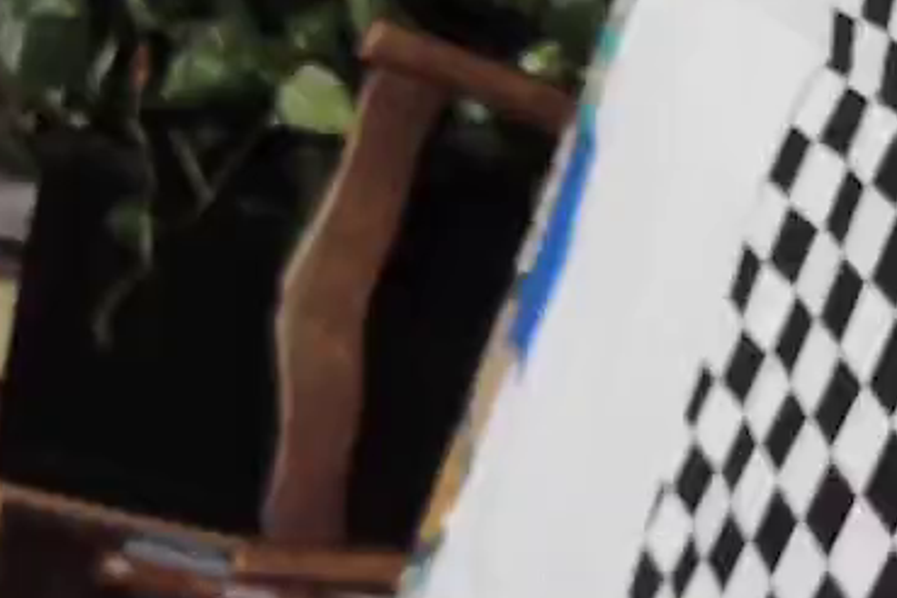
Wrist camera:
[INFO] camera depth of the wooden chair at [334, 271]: 0.833 meters.
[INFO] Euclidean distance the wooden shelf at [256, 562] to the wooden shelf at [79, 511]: 0.573 meters.
